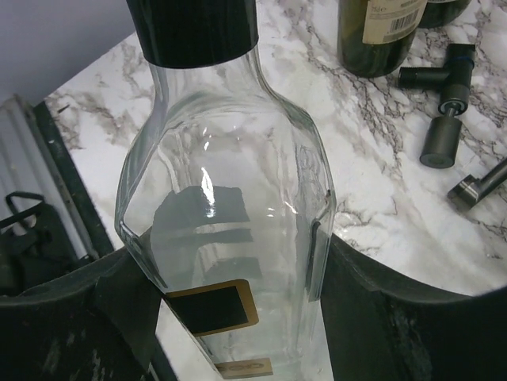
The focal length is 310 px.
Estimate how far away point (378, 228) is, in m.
0.281
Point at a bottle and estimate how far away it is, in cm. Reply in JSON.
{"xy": [375, 28], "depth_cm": 26.3}
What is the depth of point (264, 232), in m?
0.092
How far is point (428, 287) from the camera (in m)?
0.077
